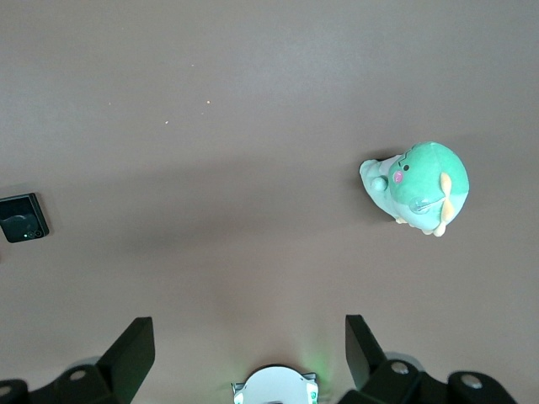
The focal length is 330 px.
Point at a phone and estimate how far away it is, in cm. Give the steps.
Location: (23, 217)
Edge pixels: (17, 195), (27, 239)
Apparent span = √((27 − 17)² + (239 − 195)²) = 45 px
True span ≈ 8.5 cm
Distance from the camera = focal length × true span / apparent span = 330 × 8.5 / 45 = 62.3 cm
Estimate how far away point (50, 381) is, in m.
0.700
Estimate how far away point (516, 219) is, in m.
0.636
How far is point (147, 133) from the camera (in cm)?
56.5
